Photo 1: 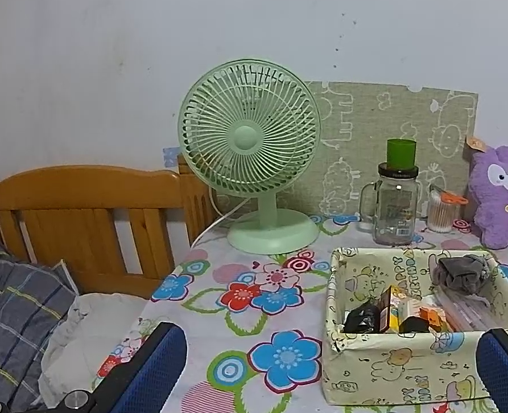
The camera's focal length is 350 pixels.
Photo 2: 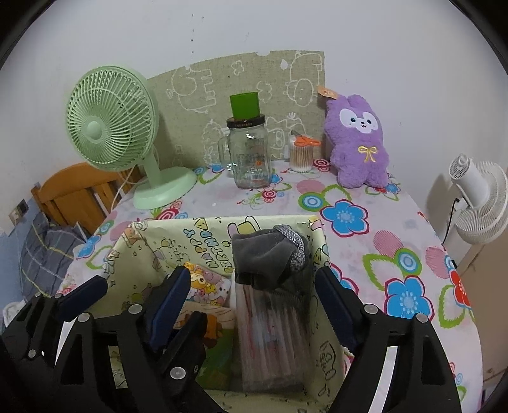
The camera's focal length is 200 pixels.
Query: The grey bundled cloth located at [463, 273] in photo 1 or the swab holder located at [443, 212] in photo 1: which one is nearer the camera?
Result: The grey bundled cloth
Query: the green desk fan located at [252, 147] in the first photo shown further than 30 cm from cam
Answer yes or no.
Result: Yes
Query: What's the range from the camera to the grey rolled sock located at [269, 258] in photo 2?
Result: 12.5 cm
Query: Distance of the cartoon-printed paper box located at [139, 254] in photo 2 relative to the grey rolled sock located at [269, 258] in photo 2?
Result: 15.1 cm
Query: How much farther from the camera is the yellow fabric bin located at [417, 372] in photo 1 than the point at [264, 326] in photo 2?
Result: 13.0 cm
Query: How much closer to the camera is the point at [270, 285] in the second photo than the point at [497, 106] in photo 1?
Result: 46.0 cm
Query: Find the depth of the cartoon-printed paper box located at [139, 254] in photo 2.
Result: 18.9 cm
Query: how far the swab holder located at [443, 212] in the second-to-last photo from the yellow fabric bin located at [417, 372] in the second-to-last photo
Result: 44.3 cm
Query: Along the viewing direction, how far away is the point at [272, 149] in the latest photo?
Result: 47.9 cm
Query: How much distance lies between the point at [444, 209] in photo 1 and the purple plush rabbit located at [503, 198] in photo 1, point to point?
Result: 12.1 cm
